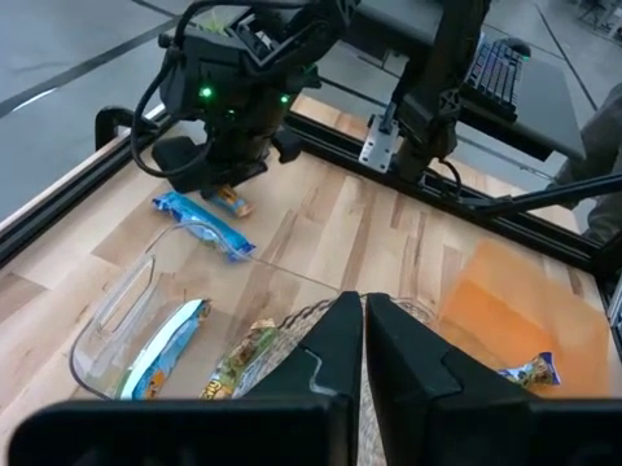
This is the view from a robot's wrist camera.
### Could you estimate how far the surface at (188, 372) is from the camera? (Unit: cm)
39

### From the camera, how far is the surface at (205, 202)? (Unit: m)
0.54

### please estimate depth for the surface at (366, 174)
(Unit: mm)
685

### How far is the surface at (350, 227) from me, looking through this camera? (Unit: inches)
23

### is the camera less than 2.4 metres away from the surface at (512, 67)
yes

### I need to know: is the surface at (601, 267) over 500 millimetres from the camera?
yes

